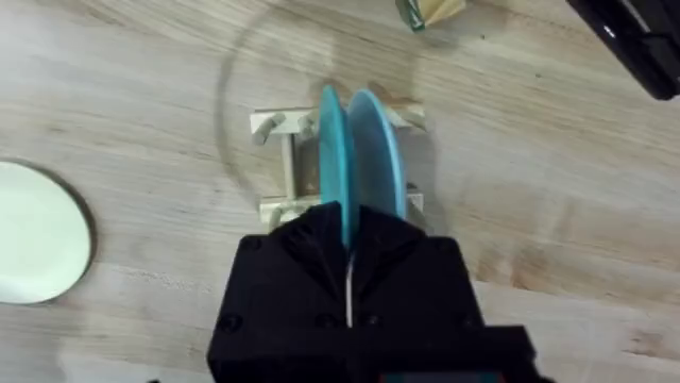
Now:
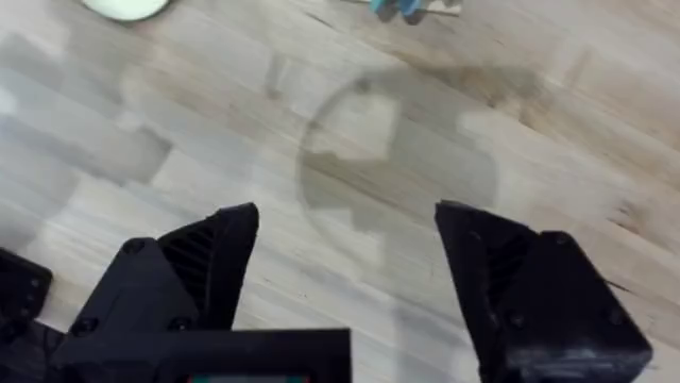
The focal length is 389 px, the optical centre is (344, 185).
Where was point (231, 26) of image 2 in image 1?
[166, 270]
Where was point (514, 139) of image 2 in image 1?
[512, 304]
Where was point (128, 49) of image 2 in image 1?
[51, 321]
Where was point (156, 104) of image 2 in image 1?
[104, 366]
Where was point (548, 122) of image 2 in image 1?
[544, 279]
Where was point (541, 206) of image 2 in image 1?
[552, 357]
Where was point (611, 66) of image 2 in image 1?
[599, 211]
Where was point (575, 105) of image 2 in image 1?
[569, 257]
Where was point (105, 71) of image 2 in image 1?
[31, 349]
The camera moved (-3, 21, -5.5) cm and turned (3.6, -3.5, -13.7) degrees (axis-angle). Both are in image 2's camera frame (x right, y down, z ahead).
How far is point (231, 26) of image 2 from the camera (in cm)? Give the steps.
Match in image 1: (166, 270)
Lens distortion: small
With the camera's turn undone = (166, 270) rotated by (-3.6, 3.5, 13.7) degrees = (174, 252)
Shift in y = 252 - 26 = 226 px
Pixels from centre = 252 - 185 = 67 px
Depth = (focal length * move down - pixels from centre * move ahead) / shift = (389 * 21 - 67 * (-5.5)) / 226 = (8169 - (-368.5)) / 226 = 8537.5 / 226 = 37.8 cm
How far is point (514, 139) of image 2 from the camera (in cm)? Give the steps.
Match in image 1: (512, 304)
Lens distortion: small
With the camera's turn undone = (512, 304) rotated by (-3.6, 3.5, 13.7) degrees = (507, 376)
Shift in y = 376 - 139 = 237 px
Pixels from centre = 376 - 185 = 191 px
Depth = (focal length * move down - pixels from centre * move ahead) / shift = (389 * 21 - 191 * (-5.5)) / 237 = (8169 - (-1050.5)) / 237 = 9219.5 / 237 = 38.9 cm
